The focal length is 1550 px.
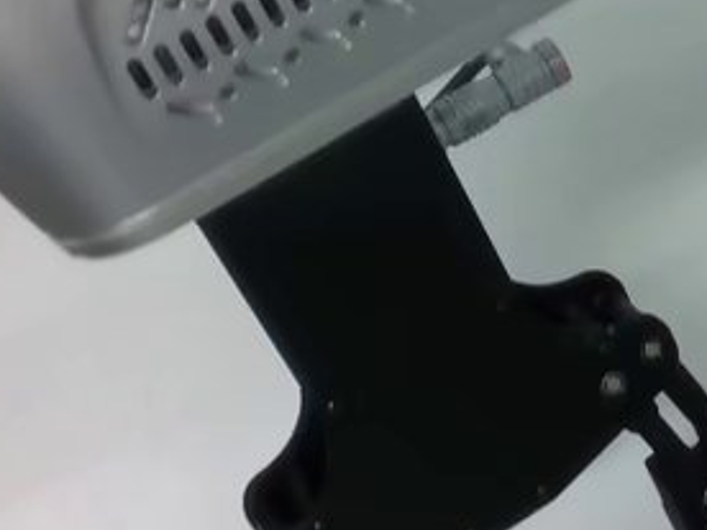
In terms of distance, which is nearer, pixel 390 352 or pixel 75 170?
pixel 75 170

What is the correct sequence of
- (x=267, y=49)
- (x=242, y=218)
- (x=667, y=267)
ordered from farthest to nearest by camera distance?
(x=667, y=267) → (x=242, y=218) → (x=267, y=49)

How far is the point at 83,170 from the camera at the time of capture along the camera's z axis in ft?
0.628

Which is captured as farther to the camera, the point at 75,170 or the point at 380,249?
the point at 380,249

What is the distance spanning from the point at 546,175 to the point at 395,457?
0.575 ft

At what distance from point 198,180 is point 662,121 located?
0.252 meters

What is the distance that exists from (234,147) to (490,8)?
36 mm

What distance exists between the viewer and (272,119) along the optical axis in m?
0.194

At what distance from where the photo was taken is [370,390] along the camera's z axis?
261 mm

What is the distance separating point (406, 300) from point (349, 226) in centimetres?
1.8

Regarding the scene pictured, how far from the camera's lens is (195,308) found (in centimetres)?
45.1

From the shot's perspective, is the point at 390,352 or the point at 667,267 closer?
the point at 390,352

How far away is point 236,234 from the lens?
0.784 feet

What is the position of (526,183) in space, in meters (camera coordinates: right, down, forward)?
(0.048, -0.023, 0.430)

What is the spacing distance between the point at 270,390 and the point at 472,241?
183 mm

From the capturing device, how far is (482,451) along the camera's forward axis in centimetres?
27.4

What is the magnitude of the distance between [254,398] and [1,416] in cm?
7.8

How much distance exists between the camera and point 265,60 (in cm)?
19.0

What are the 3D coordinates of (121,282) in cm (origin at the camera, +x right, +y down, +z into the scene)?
(-6.7, 0.5, 46.7)

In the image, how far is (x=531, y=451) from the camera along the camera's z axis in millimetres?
277

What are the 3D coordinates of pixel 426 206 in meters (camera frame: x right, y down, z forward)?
(0.011, -0.009, 0.244)

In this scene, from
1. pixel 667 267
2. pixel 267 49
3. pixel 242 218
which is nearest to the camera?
pixel 267 49

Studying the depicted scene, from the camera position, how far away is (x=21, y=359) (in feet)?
1.527
